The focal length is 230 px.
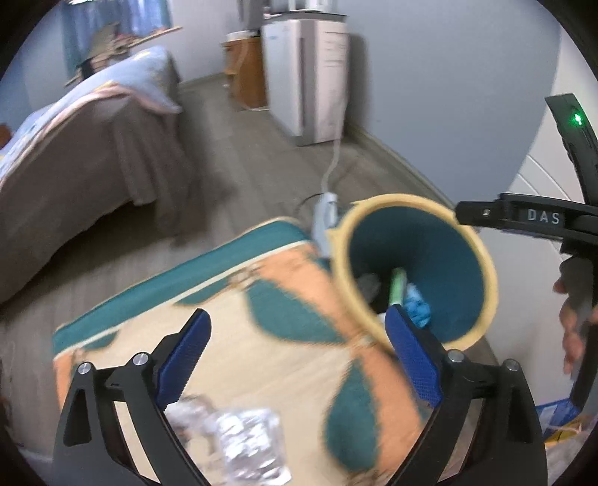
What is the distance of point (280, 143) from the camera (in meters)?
0.971

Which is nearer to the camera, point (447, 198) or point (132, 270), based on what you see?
point (132, 270)

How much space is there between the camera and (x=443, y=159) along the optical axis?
58.4 cm

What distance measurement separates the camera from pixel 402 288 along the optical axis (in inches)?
16.20

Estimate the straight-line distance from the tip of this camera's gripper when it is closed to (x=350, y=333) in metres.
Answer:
0.144

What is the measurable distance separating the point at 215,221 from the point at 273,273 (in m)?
0.465

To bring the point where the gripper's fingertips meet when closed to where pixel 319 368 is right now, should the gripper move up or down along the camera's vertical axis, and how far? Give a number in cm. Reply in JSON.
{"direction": "down", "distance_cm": 9.8}

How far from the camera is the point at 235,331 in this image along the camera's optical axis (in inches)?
10.07

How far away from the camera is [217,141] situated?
1014mm

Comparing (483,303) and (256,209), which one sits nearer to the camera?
(483,303)

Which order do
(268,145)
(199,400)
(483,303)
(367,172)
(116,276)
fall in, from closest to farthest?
(199,400) → (483,303) → (116,276) → (367,172) → (268,145)

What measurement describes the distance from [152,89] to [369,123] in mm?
823

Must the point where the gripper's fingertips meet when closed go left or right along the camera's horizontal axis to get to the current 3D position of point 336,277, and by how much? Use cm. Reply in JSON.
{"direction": "right", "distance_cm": 4.3}

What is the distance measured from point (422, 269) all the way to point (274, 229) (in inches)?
12.23

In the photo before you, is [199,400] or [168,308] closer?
[199,400]

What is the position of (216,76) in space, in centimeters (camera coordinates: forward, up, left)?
(222.0, 219.2, 106.9)

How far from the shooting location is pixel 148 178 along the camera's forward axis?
0.514 metres

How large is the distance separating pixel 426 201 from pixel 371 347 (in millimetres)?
259

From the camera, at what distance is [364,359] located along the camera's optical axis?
0.225m

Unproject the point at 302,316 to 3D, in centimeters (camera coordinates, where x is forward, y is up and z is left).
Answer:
(26.2, -8.2, -0.4)

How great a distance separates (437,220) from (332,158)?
632 mm

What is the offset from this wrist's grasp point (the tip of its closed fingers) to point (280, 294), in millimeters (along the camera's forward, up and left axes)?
(150, -24, 24)

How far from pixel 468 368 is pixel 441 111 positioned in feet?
2.396

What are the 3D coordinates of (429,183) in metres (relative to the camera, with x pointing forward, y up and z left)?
(0.677, 0.216, -0.444)

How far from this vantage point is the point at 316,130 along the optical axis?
90.6 cm

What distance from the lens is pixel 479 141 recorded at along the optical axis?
42.9 centimetres

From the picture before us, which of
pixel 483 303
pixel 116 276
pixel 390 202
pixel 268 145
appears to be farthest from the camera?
pixel 268 145
